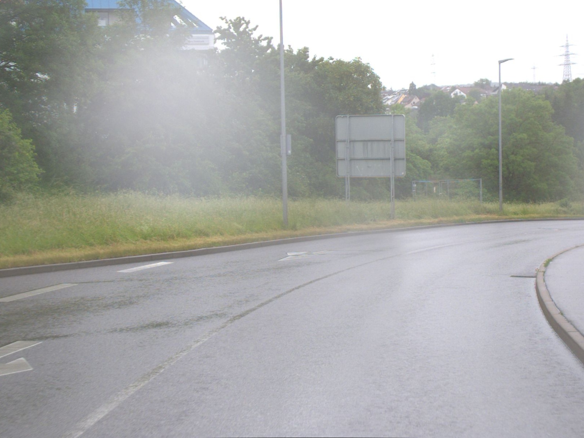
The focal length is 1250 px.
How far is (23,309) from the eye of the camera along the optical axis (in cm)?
1590

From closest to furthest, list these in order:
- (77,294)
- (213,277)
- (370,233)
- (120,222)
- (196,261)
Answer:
(77,294)
(213,277)
(196,261)
(120,222)
(370,233)

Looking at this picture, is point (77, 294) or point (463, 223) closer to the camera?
point (77, 294)

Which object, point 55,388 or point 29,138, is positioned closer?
point 55,388

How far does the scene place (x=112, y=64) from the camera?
55.1 m

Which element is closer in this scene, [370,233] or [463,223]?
[370,233]

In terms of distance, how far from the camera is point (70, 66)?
49.7 m

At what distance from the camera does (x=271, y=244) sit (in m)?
32.5

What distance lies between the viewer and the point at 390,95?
3136 inches

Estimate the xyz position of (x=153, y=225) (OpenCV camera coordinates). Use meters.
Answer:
(-3.24, 0.15, 29.36)

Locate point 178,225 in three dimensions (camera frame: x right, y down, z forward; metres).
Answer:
(-2.78, 0.16, 30.72)

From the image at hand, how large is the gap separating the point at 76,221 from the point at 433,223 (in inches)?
1005

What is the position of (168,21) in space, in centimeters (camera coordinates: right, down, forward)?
(-634, -1005, 6407)

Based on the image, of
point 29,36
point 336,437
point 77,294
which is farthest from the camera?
point 29,36

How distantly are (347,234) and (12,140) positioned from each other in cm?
1072

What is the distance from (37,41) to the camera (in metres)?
50.4

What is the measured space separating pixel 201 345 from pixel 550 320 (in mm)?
5386

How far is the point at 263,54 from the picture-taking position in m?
73.6

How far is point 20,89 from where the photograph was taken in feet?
165

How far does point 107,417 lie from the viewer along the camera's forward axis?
8.56 meters

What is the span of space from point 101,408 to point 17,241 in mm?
14973

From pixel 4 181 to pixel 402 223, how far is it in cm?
1589

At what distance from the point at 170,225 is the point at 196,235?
1.14 m
